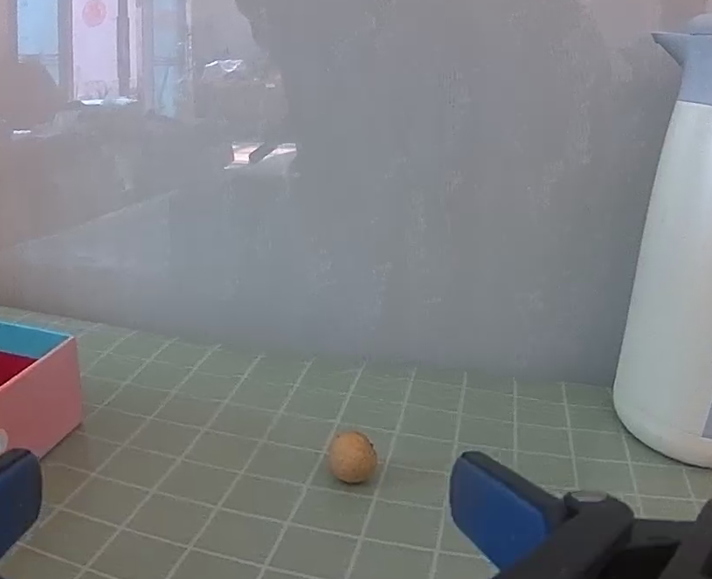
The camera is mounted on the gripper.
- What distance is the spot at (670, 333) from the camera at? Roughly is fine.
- 35 cm
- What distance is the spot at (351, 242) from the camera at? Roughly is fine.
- 50 cm
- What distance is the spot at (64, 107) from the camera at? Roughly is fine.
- 52 cm
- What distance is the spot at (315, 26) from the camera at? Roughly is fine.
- 46 cm
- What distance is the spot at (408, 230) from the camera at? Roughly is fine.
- 49 cm
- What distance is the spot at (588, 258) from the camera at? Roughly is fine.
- 46 cm
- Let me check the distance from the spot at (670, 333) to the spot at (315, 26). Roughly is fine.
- 33 cm
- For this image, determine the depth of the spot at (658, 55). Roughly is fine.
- 41 cm
